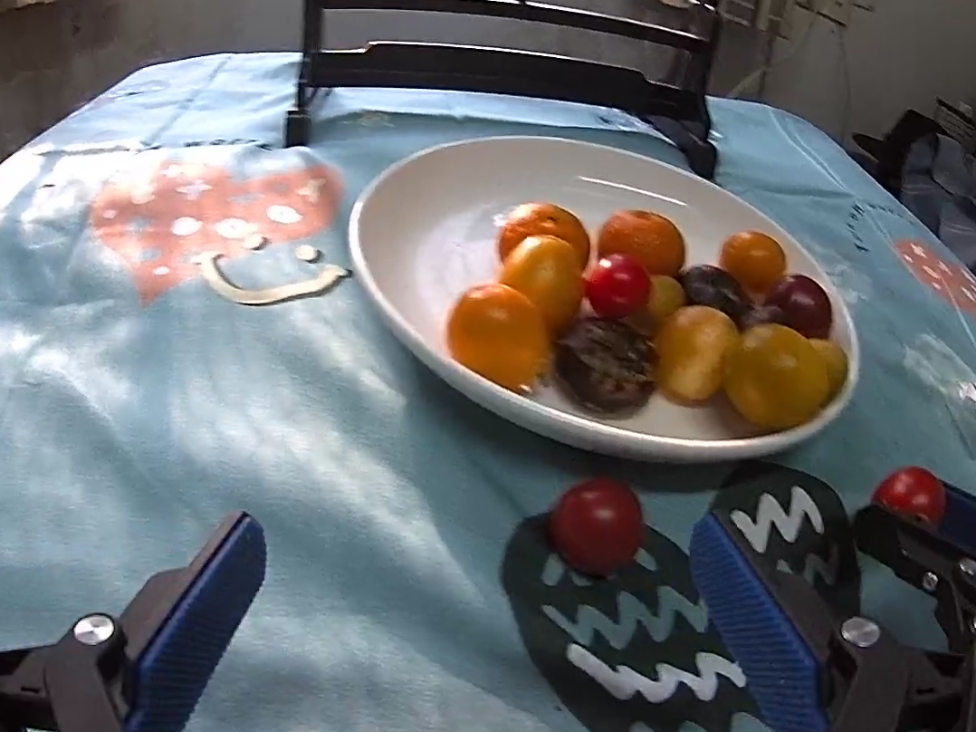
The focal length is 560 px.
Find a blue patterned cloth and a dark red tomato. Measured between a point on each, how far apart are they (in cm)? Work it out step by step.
Blue patterned cloth: at (41, 419), depth ≈ 17.2 cm
Dark red tomato: at (594, 526), depth ≈ 15.9 cm
Offset across the image ≈ 21.1 cm
Depth offset = 17.2 - 15.9 = 1.3 cm
Total distance = sqrt(offset across the image^2 + depth offset^2) = sqrt(21.1^2 + 1.3^2) = 21.1 cm
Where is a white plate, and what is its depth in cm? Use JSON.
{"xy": [428, 219], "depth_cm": 28.9}
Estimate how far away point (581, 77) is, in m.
0.442
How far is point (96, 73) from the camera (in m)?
0.848
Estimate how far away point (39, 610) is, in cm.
12.3
